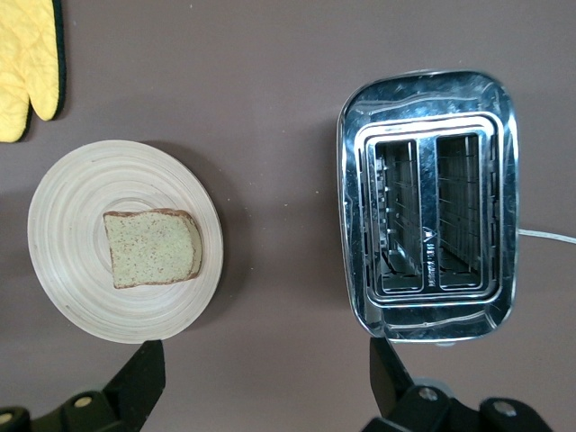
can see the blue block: no
chrome two-slot toaster pixel: 427,208
straight-line distance the spot at 265,202 to the spot at 309,245 (cm): 8.9
